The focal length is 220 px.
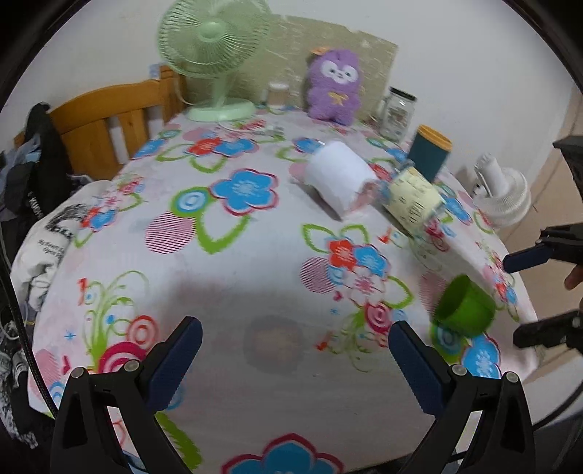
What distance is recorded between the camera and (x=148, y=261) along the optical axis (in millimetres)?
178

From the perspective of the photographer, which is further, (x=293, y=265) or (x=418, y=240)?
(x=418, y=240)

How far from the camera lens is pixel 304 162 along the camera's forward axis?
12.65 inches

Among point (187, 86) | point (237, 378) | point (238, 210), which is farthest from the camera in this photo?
point (187, 86)

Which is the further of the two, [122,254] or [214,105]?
[214,105]

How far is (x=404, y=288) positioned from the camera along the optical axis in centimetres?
20.3

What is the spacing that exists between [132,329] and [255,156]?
0.930 ft

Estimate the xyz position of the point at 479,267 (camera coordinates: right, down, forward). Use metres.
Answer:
(0.270, 0.019, 0.243)

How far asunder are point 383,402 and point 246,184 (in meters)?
0.272

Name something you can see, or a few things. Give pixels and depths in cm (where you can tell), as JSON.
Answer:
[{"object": "pale yellow printed cup", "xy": [414, 199], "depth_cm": 21.9}, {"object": "glass jar", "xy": [397, 113]}, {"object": "green fan", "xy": [215, 55]}, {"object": "purple plush toy", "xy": [335, 86], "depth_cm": 41.5}, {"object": "flowered tablecloth", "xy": [233, 277], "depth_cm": 18.4}, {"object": "white fan", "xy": [505, 193]}]

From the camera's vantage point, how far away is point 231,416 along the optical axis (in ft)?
0.380

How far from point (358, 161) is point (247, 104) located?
39.7cm

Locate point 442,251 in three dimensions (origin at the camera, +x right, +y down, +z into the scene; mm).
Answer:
(197, -5, 248)

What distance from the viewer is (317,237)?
0.227m

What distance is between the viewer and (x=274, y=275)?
0.627 ft

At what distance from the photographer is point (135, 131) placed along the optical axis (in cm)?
48.3

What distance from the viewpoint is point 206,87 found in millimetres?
459

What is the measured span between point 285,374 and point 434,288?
17.9 cm
